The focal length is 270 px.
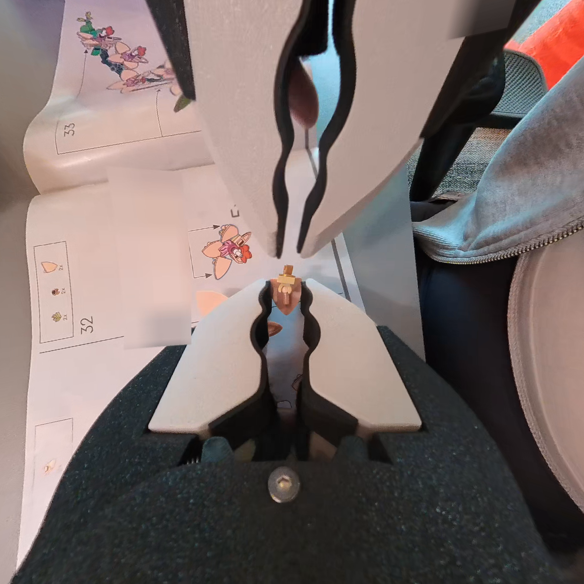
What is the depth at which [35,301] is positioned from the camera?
142 mm

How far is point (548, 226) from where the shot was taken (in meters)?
0.145

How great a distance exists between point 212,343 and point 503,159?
234 millimetres

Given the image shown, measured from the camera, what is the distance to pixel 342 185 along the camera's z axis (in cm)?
8.4

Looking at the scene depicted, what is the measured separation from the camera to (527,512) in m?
0.049

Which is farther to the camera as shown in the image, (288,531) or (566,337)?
(566,337)

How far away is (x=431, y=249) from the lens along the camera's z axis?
0.249 m

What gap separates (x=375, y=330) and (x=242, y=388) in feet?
0.163

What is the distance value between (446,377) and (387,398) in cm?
17.1

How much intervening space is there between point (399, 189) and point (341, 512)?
0.172 m

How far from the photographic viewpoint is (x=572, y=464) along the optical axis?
14.8cm

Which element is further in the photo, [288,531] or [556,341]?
[556,341]

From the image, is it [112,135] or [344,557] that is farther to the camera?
[112,135]

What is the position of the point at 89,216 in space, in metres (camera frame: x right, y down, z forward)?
(-0.122, -0.045, 0.157)

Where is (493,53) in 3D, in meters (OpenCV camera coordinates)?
(0.046, -0.054, 0.064)

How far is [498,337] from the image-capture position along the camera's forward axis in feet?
0.602

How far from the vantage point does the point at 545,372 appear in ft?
0.506
